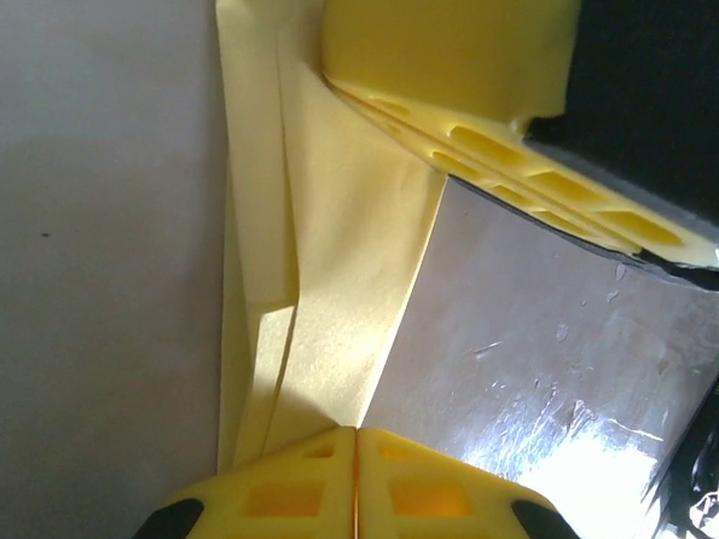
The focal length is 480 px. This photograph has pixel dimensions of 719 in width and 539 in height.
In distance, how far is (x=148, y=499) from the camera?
0.069 meters

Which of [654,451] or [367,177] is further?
[654,451]

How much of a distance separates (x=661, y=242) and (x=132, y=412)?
0.249ft

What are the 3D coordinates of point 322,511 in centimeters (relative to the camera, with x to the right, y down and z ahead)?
(-0.5, 3.2, 6.1)

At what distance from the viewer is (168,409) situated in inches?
2.73

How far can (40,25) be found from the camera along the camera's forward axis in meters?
0.053

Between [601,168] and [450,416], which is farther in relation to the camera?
[450,416]

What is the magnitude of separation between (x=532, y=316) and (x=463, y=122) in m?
0.099

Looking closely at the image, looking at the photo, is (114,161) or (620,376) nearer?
(114,161)

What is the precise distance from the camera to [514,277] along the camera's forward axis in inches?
5.12

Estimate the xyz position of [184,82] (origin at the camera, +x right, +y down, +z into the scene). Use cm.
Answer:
(-2.4, -2.5, 6.5)

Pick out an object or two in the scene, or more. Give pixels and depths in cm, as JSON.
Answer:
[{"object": "folded paper", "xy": [336, 288], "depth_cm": 8.6}]

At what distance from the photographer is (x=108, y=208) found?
0.198ft

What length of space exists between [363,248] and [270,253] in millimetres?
20

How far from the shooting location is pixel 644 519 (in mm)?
262

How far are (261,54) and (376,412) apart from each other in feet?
0.233

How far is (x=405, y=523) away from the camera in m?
0.059

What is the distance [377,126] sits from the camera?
85 mm
